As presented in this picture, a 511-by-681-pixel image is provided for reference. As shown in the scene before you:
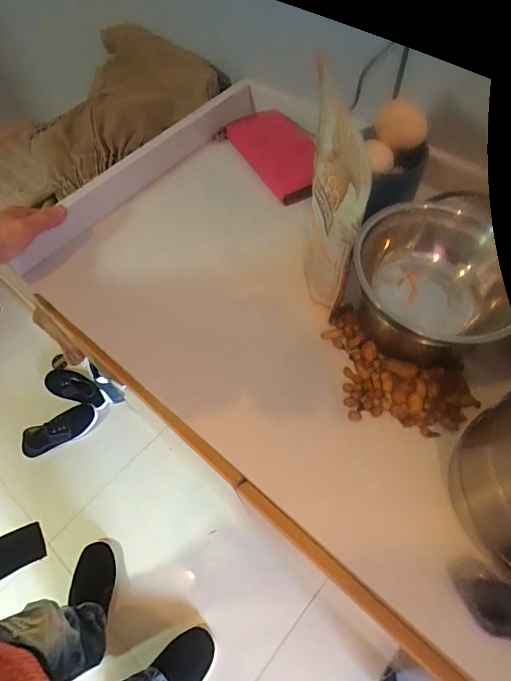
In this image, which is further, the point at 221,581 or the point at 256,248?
the point at 221,581

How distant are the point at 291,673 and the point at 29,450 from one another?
924mm

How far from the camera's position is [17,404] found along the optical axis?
147.2 cm

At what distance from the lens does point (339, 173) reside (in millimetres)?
324

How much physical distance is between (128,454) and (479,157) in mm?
1125

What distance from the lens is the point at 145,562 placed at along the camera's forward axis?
105.9 cm

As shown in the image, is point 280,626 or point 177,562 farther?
point 177,562

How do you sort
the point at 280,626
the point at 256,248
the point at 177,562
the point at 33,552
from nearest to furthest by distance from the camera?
the point at 33,552, the point at 256,248, the point at 280,626, the point at 177,562

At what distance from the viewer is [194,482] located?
112.8 cm

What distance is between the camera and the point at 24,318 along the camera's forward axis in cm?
139.8

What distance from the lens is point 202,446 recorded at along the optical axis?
0.392m

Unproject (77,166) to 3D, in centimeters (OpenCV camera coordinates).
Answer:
(-29.1, -28.5, 65.7)

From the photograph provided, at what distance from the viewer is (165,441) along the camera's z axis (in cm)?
116.4

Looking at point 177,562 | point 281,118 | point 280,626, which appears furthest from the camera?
point 177,562

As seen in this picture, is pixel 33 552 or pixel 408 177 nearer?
pixel 33 552

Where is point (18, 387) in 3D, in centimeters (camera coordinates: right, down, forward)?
(-86.3, 16.9, 146.1)

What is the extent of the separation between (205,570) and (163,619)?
0.142m

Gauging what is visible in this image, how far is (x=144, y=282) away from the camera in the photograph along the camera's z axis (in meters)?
0.469

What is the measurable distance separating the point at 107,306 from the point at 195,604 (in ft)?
2.866

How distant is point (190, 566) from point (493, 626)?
3.086ft

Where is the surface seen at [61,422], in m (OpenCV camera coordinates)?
(-0.585, 0.247, 1.211)

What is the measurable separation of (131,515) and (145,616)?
0.812 ft

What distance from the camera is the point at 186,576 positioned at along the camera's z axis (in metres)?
1.036
